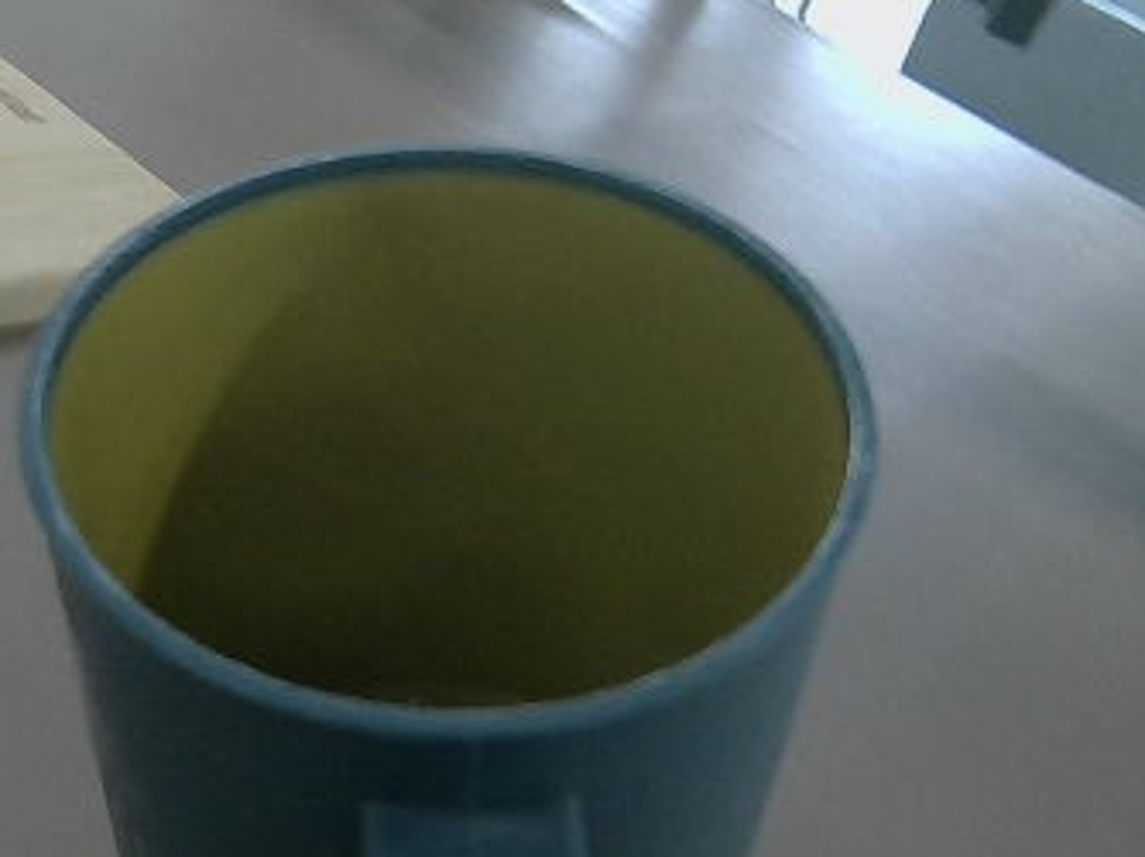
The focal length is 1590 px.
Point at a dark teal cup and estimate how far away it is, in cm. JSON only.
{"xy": [416, 831], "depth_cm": 12.3}
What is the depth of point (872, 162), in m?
1.046
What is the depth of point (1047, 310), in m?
0.898
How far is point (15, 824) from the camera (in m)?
0.306
